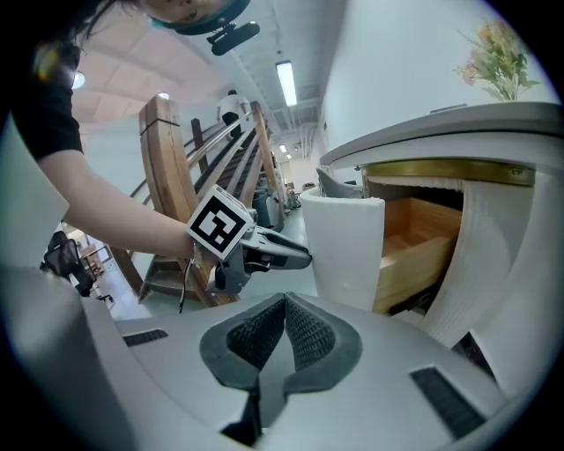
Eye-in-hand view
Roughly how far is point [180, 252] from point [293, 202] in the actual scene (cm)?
347.4 cm
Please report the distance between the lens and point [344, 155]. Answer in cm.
15.9 cm
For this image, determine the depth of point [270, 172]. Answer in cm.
235.8 cm
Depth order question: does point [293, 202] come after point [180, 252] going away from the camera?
yep
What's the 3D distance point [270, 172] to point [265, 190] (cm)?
69.2 cm
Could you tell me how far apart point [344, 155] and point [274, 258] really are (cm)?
17.8 cm
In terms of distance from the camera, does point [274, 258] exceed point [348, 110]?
nope
